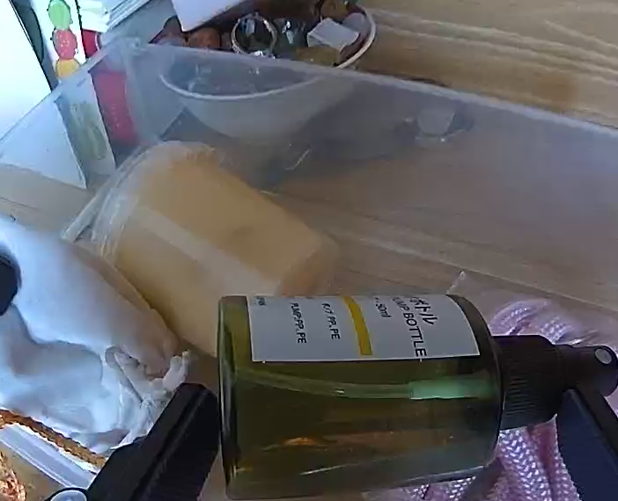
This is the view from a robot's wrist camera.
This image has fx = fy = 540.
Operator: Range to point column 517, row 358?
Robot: about 10.4 cm
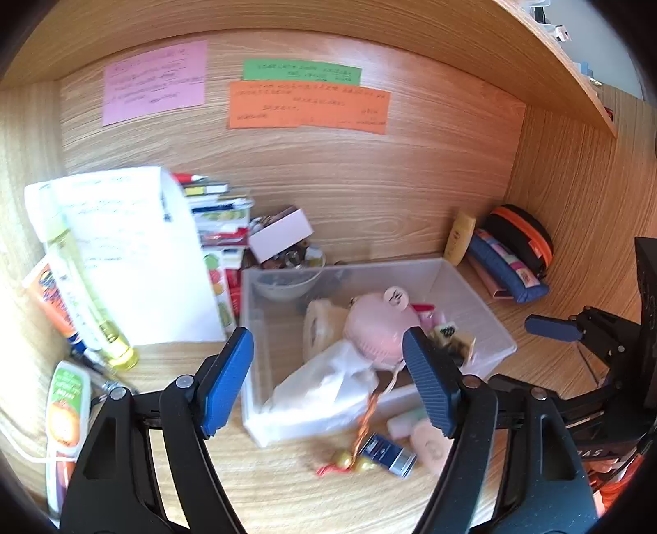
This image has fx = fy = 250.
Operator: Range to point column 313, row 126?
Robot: about 28.6 cm
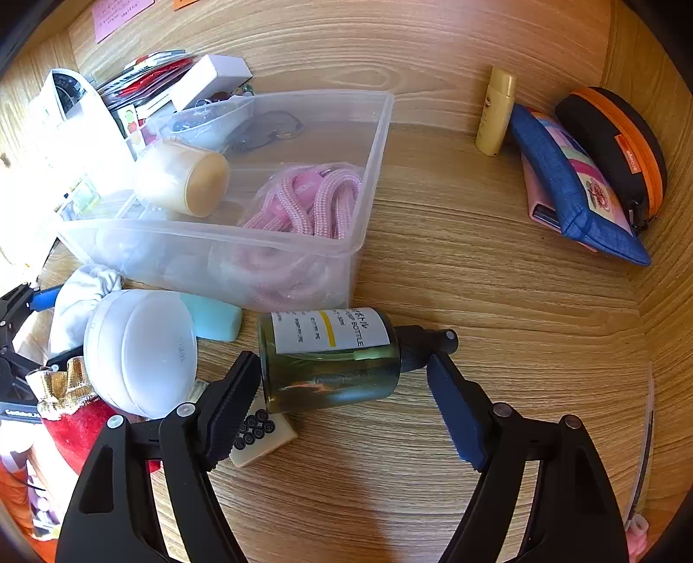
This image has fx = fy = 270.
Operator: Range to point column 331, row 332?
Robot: about 9.9 cm
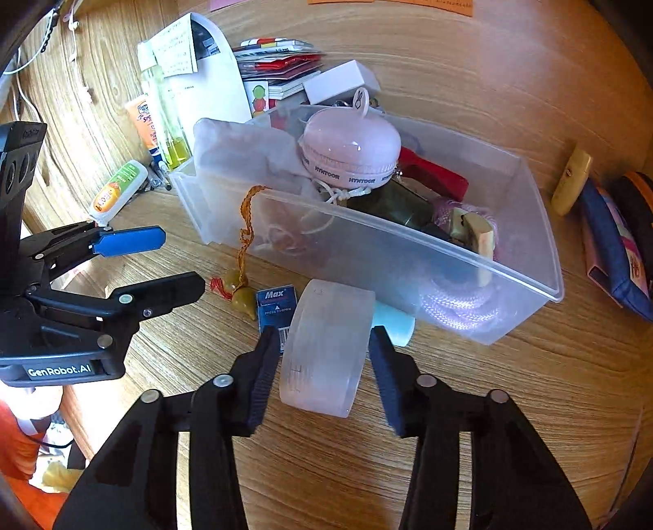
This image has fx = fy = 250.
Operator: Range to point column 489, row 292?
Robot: about 10.6 cm
